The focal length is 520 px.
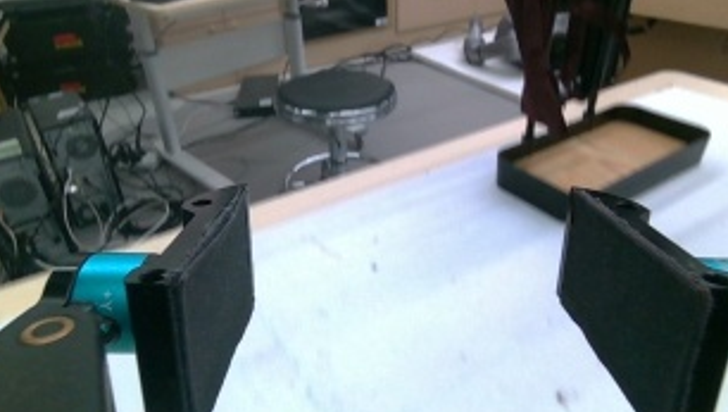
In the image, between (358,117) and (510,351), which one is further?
(358,117)

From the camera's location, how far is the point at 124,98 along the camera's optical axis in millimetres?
2571

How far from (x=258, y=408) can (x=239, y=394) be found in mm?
16

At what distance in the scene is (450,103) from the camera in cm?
237.8

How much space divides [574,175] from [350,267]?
22.9 cm

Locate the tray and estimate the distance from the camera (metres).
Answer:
(531, 175), 0.433 metres

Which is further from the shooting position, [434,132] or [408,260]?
[434,132]

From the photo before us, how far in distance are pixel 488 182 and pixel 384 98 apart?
822mm

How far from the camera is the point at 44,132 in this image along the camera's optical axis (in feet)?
4.68

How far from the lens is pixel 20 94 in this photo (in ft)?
7.77

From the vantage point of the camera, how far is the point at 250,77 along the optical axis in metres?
2.66

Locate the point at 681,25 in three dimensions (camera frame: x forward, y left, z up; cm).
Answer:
(183.5, -113.3, 64.6)

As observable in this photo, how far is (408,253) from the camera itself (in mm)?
402

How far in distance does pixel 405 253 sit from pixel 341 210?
81 millimetres

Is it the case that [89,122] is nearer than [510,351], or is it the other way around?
[510,351]

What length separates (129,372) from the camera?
0.32 metres

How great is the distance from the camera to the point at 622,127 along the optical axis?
54.8cm

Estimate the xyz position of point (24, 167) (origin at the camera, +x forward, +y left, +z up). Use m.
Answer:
(1.253, 0.837, 0.094)
